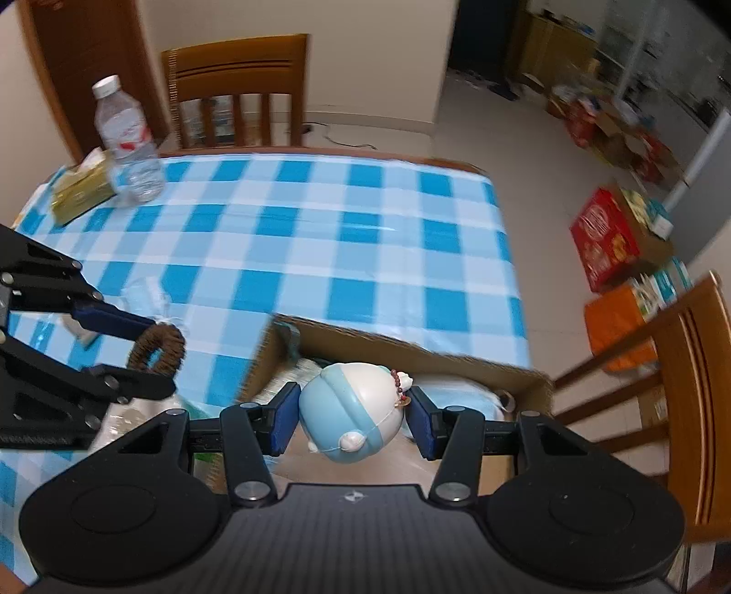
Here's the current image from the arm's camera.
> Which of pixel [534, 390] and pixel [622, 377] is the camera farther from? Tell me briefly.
Pixel [622, 377].
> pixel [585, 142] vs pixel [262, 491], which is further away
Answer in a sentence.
My answer is pixel [585, 142].
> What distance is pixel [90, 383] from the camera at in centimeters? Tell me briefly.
Roughly 10.7 cm.
